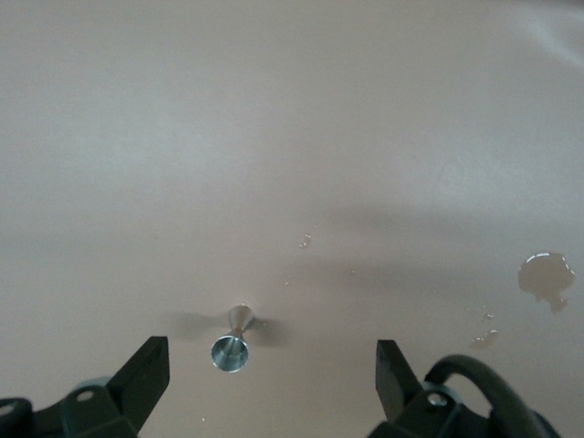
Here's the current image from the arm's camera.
camera-nearest of pixel 350,190 and the jigger @ 233,343: The jigger @ 233,343
estimated depth of pixel 394,369: 125 millimeters
nearer to lens (pixel 382,389 / pixel 234,294): Pixel 382,389
distance camera to pixel 530,14: 512 millimeters
real distance pixel 178,192 to the jigger @ 233,343: 233 millimeters
Euclidean distance pixel 350,190 to pixel 394,369: 424 millimeters
